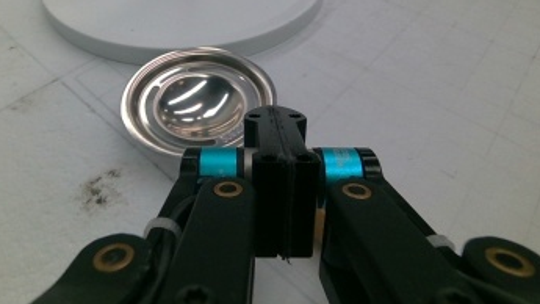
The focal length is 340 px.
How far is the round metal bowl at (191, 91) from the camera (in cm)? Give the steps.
Actual size ≈ 7.3 cm
Edge pixels: (121, 112), (272, 88)
Size in the image = sqrt((272 - 121)^2 + (112 - 88)^2) = 153 px
Depth = focal length * actual size / size in the image = 340 * 7.3 / 153 = 16.2 cm
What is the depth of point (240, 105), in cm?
16.7
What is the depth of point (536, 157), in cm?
15.5
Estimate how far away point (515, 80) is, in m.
0.190
